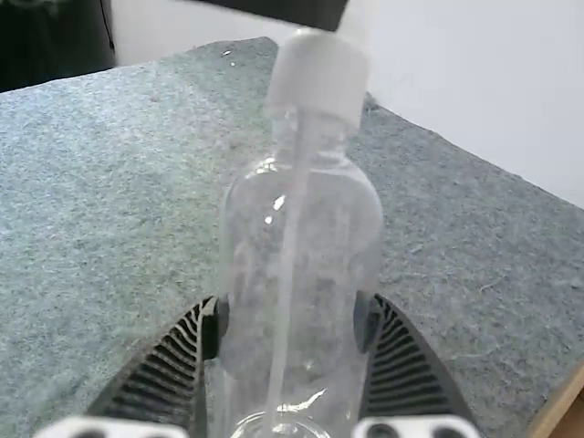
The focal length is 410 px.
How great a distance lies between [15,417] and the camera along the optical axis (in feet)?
0.726

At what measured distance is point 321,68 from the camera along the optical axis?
0.104m

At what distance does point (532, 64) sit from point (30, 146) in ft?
1.560

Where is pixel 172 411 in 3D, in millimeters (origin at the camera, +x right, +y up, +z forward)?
(-25, -37, 81)

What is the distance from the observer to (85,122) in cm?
40.8

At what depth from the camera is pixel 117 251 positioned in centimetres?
30.3

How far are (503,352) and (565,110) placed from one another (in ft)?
0.832

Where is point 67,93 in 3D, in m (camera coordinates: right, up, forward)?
(-0.250, 0.135, 0.441)

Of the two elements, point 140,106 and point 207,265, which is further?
point 140,106

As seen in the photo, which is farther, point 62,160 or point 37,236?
point 62,160

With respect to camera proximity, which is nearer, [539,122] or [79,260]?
[79,260]

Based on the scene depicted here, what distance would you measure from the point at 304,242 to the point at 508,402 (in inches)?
8.42

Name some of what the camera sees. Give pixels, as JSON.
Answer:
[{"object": "bottle", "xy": [297, 247]}]

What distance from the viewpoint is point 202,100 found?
17.88 inches

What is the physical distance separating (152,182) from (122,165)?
0.036 m

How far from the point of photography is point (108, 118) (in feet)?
1.370

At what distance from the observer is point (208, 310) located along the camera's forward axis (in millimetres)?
116

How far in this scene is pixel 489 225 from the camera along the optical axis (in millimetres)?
362
